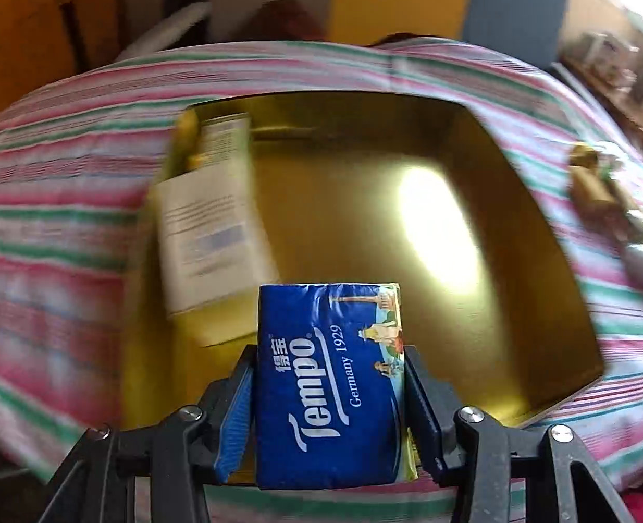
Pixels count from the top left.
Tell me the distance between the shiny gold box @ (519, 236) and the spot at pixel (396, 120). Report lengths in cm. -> 15.7 cm
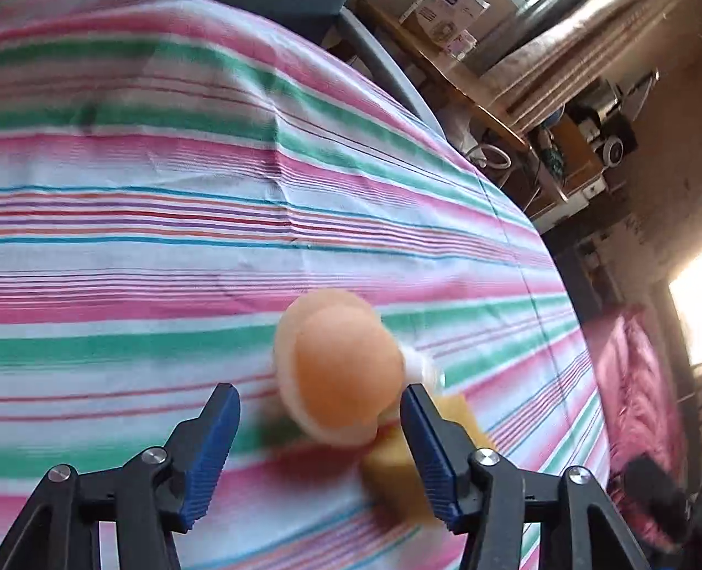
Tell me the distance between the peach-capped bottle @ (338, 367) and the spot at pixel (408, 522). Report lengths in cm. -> 10.9 cm
